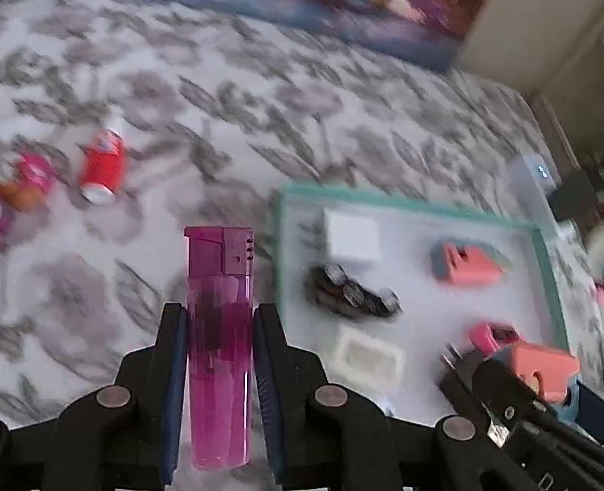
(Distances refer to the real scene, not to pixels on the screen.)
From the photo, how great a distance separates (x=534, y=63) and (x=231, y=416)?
728 mm

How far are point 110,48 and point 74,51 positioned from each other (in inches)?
1.40

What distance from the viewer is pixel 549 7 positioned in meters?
0.503

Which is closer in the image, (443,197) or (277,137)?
(277,137)

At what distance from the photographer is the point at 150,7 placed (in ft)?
1.278

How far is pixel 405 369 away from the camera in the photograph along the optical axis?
0.307 meters

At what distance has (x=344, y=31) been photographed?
1.514 ft

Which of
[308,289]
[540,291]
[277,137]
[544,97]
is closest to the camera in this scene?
[308,289]

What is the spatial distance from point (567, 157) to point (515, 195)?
23.0 cm

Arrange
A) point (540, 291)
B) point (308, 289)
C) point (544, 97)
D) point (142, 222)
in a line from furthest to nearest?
1. point (544, 97)
2. point (540, 291)
3. point (308, 289)
4. point (142, 222)

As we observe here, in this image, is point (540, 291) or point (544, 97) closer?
point (540, 291)

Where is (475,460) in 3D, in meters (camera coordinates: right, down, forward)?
(0.033, 0.038, 0.065)

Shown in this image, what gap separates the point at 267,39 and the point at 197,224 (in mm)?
248

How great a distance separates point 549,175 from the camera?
18.28 inches

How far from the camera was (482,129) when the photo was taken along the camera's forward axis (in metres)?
0.498

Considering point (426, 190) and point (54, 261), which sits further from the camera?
point (426, 190)

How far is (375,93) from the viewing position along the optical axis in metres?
0.444

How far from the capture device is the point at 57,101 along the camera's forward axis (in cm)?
29.7

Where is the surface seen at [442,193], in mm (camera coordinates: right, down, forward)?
(143, -49, 409)

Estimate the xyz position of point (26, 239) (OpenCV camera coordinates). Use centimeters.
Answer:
(-18.5, -0.1, 24.4)

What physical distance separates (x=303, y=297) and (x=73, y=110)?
23.7 centimetres

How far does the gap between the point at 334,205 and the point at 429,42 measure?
0.987ft

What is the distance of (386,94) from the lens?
0.451 metres
